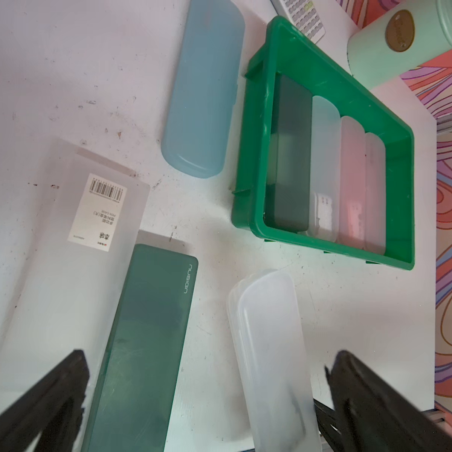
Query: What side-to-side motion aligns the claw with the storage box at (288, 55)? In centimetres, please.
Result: right 10.7
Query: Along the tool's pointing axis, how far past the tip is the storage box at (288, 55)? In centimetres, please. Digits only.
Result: 32.8
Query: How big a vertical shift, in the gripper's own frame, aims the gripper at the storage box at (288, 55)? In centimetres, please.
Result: up 12.1
